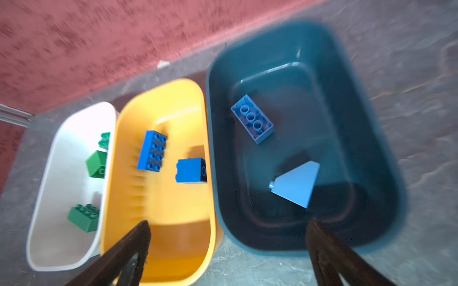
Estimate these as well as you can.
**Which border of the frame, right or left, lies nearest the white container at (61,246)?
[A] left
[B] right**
A

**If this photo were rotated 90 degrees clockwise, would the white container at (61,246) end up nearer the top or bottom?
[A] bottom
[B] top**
B

